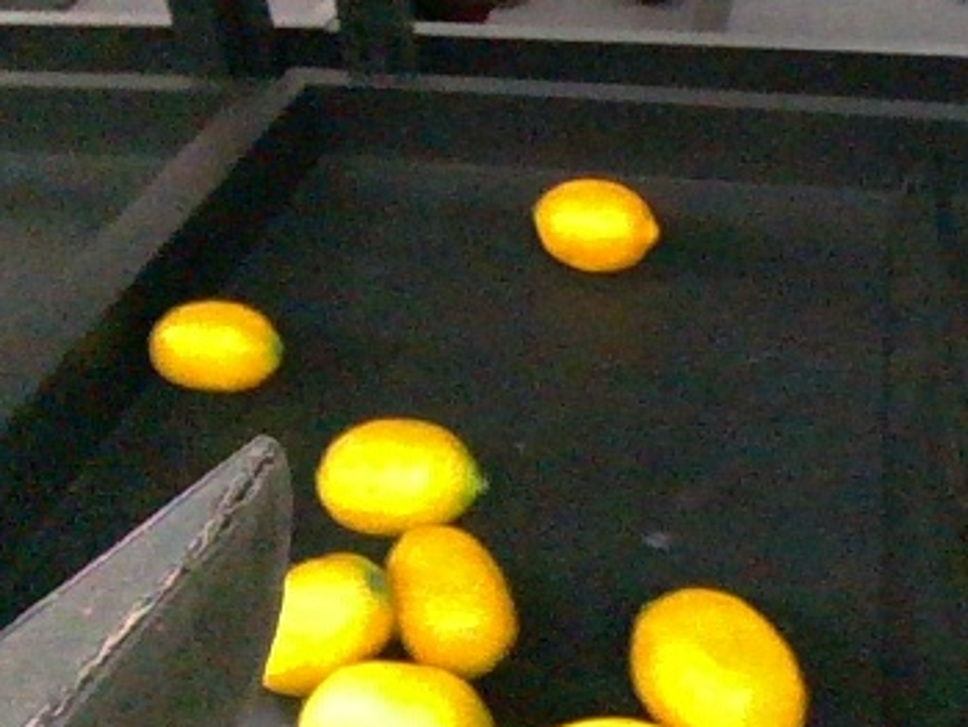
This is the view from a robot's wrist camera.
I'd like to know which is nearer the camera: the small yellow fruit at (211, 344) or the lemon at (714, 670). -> the lemon
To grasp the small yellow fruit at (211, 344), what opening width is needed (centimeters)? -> around 8 centimeters
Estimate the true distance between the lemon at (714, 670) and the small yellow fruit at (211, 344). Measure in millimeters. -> around 391 millimeters
